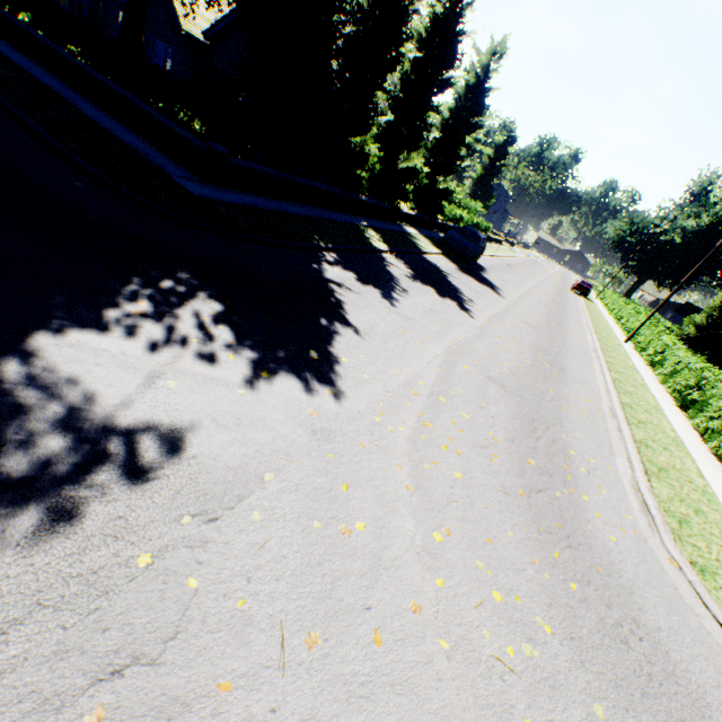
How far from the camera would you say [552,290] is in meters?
31.6

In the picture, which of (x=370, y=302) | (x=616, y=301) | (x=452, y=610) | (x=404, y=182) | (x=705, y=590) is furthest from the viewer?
(x=616, y=301)

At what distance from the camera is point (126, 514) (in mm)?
2520

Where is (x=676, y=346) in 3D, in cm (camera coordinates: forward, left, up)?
(1848, -1614, 72)

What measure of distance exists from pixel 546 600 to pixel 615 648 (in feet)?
2.44

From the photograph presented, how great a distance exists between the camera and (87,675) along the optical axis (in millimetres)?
1853

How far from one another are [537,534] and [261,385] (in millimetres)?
3748

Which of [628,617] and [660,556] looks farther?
[660,556]

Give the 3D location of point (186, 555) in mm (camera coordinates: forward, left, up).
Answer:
(2486, 1200, -1340)

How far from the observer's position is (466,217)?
32.9 metres

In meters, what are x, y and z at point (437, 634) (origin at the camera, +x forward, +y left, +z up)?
(2.82, -0.59, -2.14)

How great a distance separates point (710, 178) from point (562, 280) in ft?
106

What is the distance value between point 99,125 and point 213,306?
8.33 metres

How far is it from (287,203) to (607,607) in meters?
12.4

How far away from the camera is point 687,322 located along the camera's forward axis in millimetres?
47844

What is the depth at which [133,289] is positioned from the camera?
4.61 metres

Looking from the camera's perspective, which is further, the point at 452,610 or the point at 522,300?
the point at 522,300

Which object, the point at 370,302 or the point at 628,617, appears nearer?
the point at 628,617

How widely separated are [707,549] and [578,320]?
19.7 meters

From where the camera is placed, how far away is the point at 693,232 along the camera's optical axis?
5606 cm

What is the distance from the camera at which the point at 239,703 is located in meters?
2.02

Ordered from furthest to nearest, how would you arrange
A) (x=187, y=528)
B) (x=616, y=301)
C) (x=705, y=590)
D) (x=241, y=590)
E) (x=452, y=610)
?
(x=616, y=301)
(x=705, y=590)
(x=452, y=610)
(x=187, y=528)
(x=241, y=590)

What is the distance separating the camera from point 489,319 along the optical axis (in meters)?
12.1
